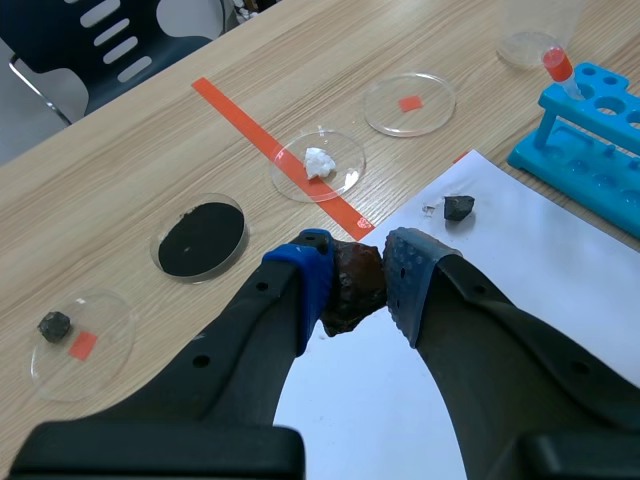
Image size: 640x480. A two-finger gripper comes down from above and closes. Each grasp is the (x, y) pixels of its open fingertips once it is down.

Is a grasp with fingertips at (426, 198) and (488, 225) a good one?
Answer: Yes

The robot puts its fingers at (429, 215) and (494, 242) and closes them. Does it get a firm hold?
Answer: No

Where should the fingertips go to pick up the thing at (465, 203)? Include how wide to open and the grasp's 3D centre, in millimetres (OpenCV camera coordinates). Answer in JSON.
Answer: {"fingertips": [[454, 193], [460, 234]], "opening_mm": 41, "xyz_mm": [109, -27, 320]}

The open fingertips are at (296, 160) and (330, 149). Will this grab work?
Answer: Yes

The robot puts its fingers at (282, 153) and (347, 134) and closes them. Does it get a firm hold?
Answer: No

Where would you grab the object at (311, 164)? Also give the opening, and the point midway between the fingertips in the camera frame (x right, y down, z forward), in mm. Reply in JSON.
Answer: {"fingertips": [[286, 175], [354, 156]], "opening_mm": 67, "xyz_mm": [-3, -77, 374]}

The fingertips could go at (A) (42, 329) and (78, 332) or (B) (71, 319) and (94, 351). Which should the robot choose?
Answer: A

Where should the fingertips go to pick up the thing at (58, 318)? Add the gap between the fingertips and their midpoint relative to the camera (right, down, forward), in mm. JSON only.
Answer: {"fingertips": [[45, 366], [71, 298]], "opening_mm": 59, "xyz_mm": [-222, 71, 328]}

